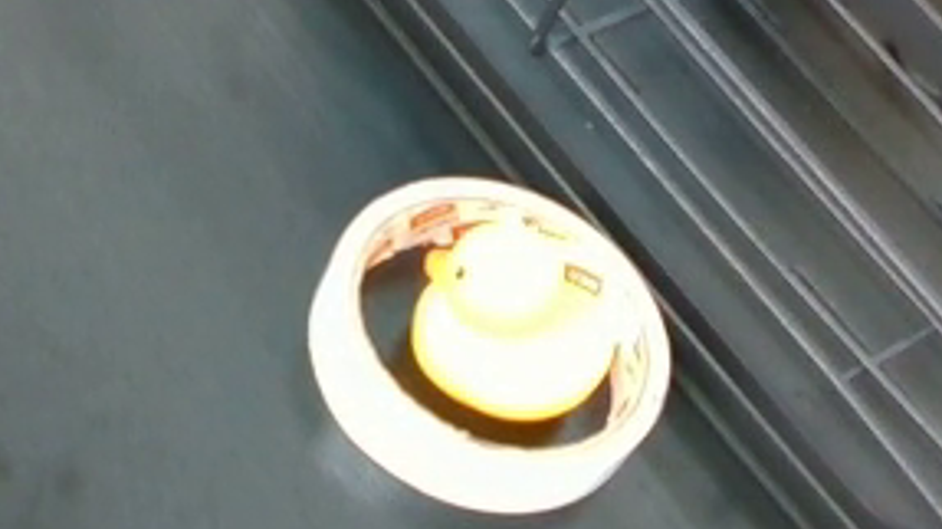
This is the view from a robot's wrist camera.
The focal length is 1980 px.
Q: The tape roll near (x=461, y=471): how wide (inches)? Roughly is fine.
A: About 4 inches across.
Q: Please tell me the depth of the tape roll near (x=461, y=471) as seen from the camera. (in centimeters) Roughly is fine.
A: 49 centimeters, roughly.
